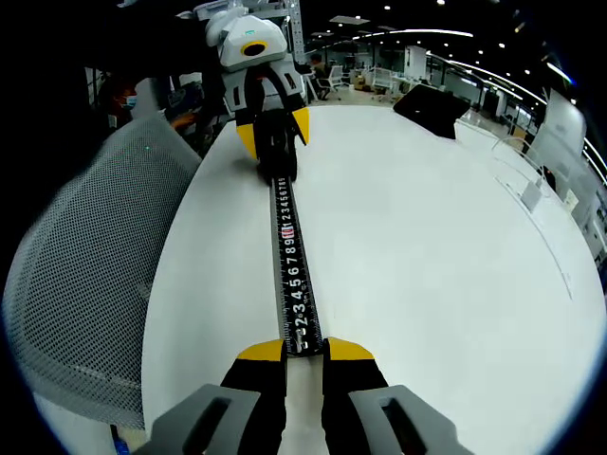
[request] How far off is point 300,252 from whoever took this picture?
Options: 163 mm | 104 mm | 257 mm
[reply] 163 mm
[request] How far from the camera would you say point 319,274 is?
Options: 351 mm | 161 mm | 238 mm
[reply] 161 mm
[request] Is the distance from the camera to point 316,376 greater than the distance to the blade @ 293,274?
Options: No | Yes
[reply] No
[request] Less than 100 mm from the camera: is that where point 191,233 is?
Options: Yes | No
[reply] No
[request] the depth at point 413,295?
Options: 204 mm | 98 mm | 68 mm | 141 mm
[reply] 141 mm
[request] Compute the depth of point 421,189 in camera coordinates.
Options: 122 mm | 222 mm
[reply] 222 mm
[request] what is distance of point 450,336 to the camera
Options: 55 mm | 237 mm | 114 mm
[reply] 114 mm
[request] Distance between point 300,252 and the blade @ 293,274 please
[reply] 21 mm
